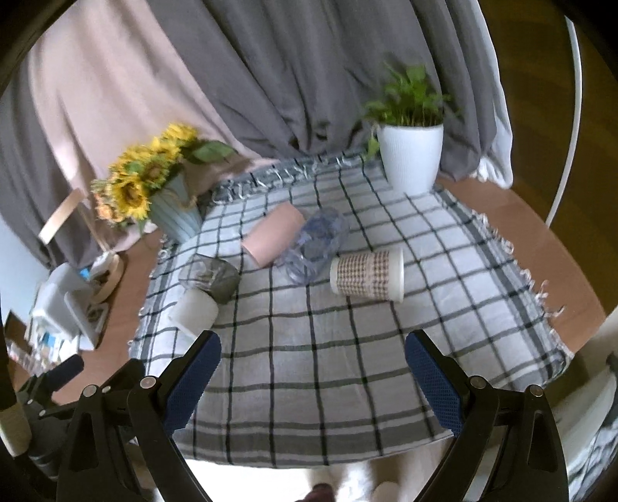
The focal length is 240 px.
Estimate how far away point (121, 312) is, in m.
0.43
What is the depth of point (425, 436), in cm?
18.7
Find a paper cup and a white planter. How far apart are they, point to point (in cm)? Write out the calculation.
Paper cup: at (374, 276), depth ≈ 28.0 cm
White planter: at (410, 152), depth ≈ 37.8 cm
Gap in the image plane ≈ 24.7 cm
Depth gap = 37.8 − 28.0 = 9.8 cm
Straight-line distance = √(gap in the image plane² + depth gap²) = √(24.7² + 9.8²) = 26.6 cm
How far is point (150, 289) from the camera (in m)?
0.45
